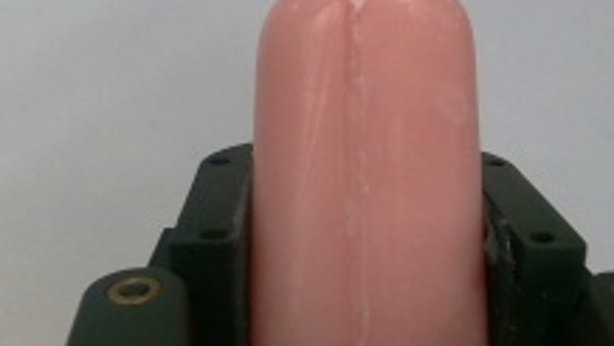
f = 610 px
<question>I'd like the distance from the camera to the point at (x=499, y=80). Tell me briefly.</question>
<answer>The distance between the lens and the point at (x=499, y=80) is 21.8 centimeters.</answer>
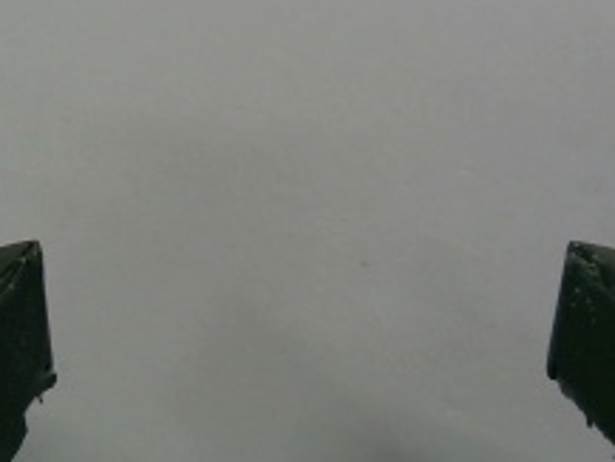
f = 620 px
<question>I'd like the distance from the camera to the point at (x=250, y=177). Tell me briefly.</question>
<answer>The distance between the lens and the point at (x=250, y=177) is 16.6 centimeters.</answer>
